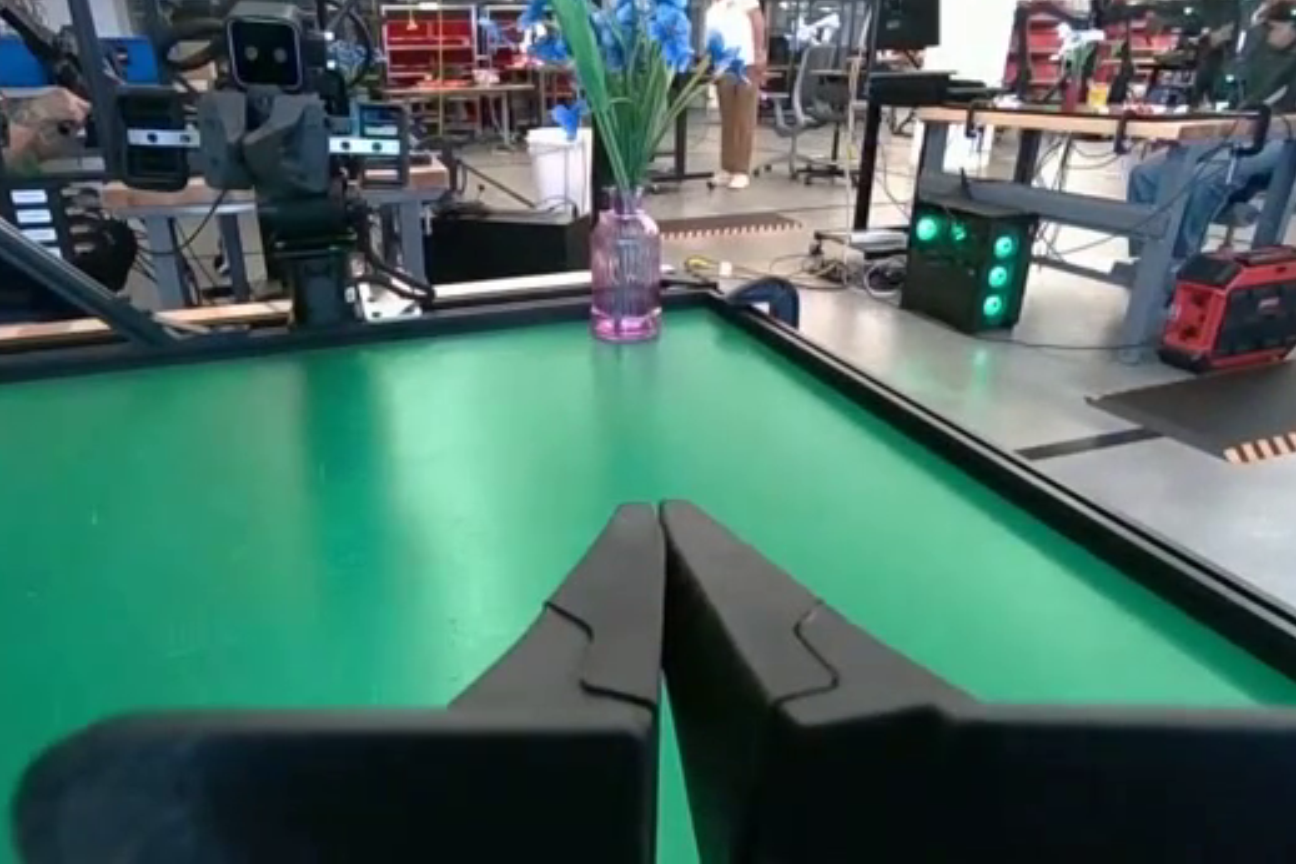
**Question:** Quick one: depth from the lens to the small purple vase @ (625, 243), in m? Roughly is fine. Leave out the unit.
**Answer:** 0.70

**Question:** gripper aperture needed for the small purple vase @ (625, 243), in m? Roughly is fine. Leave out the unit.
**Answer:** 0.06

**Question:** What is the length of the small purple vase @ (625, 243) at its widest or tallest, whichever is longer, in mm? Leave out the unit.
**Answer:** 130

